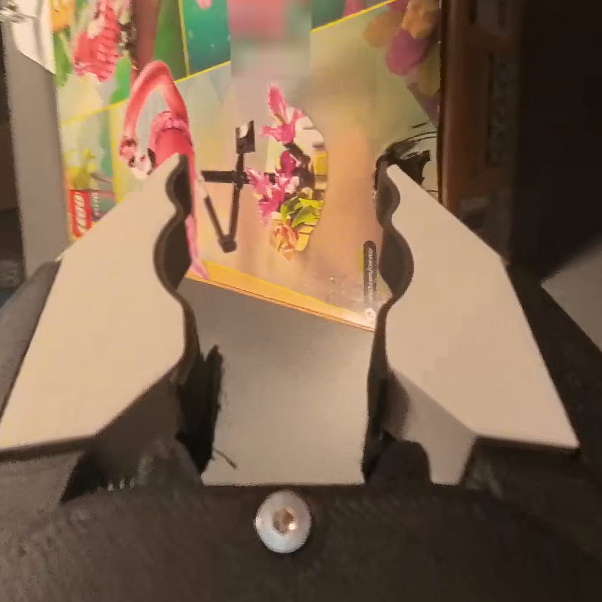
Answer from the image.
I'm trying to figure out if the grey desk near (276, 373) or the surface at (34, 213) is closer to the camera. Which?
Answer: grey desk near (276, 373)
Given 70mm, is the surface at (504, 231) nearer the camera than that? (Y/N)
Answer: N
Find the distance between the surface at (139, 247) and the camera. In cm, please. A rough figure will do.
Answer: 9
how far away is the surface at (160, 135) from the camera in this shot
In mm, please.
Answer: 202
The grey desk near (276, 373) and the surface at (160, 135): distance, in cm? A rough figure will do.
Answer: 15
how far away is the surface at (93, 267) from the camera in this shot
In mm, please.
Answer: 90
